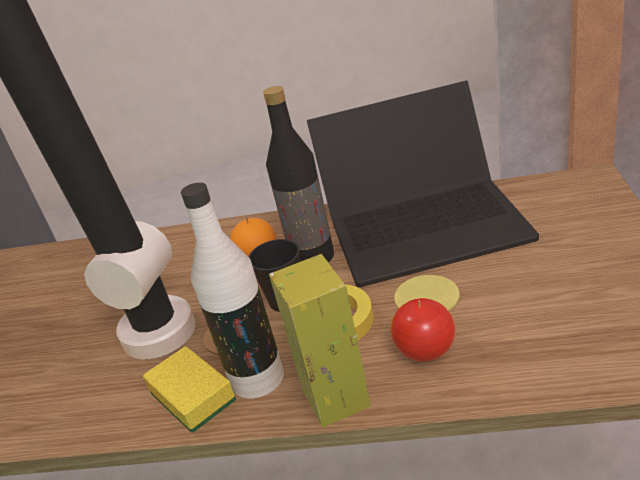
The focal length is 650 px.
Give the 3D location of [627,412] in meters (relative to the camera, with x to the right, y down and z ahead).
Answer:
(0.357, 0.200, 0.758)

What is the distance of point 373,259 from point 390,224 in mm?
102

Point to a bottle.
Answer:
(231, 302)

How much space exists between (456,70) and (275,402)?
2763 millimetres

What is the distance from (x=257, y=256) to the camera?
100.4cm

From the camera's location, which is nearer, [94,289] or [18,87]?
[18,87]

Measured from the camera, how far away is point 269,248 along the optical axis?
101.4 cm

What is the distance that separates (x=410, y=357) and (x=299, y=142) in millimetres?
364

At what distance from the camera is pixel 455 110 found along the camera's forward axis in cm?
118.3

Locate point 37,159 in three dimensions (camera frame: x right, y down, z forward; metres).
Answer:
(-1.311, -0.373, 3.029)

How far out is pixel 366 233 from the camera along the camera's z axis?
1119 millimetres

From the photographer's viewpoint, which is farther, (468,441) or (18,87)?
(468,441)

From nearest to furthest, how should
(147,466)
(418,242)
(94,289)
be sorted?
(94,289) < (418,242) < (147,466)

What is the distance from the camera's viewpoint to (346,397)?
2.604ft

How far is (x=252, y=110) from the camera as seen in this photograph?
3149 mm

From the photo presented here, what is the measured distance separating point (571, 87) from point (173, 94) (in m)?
1.830

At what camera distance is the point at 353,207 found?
1.180 metres

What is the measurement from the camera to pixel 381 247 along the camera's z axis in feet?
3.538
